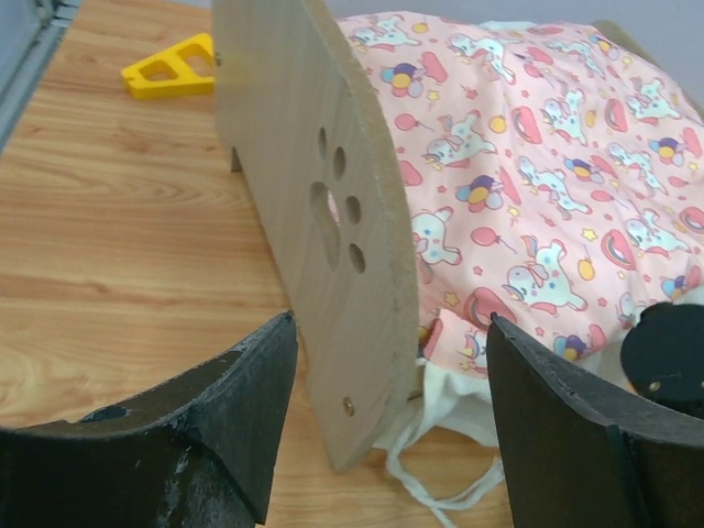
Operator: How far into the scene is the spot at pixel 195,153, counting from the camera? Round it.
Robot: 51cm
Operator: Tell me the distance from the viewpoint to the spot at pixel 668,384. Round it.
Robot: 20cm
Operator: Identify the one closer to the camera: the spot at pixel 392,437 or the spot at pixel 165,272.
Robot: the spot at pixel 392,437
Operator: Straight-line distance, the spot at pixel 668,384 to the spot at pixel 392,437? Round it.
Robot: 16cm
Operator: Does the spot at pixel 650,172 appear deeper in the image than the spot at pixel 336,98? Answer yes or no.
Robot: yes
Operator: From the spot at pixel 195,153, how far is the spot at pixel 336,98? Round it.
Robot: 33cm
